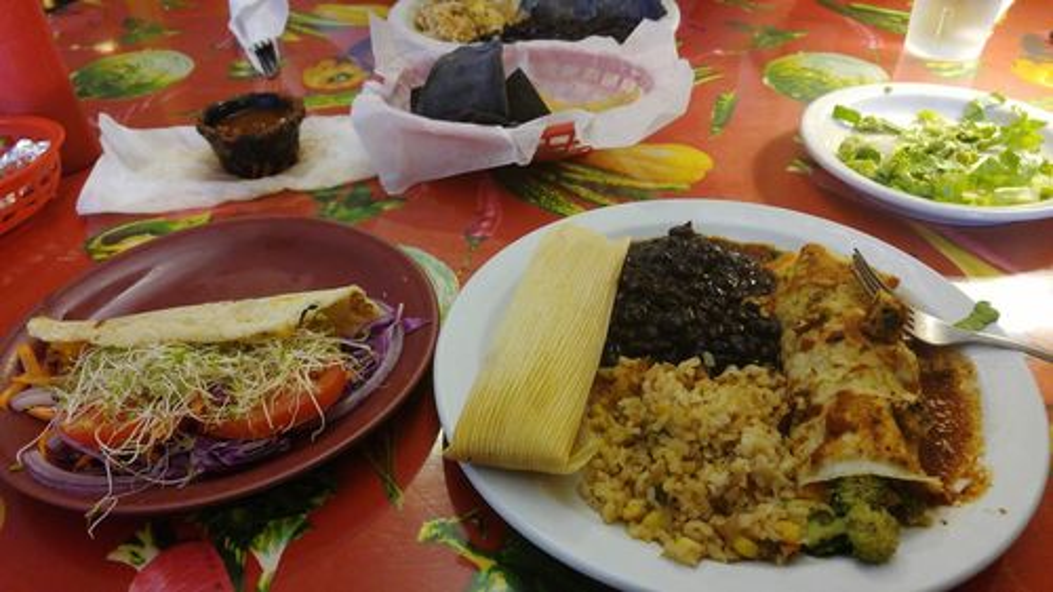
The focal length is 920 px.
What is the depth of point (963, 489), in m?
0.336
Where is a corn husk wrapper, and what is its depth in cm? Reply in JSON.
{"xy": [544, 359], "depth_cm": 37.7}
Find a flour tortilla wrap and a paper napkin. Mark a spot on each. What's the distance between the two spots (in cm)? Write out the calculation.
Flour tortilla wrap: at (213, 321), depth ~ 40.6 cm
Paper napkin: at (201, 171), depth ~ 56.9 cm
Gap in the image plane ~ 10.8 cm
Depth gap = 56.9 - 40.6 = 16.3 cm
Distance = sqrt(gap in the image plane**2 + depth gap**2) = sqrt(10.8**2 + 16.3**2) = 19.6 cm
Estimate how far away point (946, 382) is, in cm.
38.0
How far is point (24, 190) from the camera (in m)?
0.514
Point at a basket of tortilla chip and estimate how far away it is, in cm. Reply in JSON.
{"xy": [512, 100], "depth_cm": 56.0}
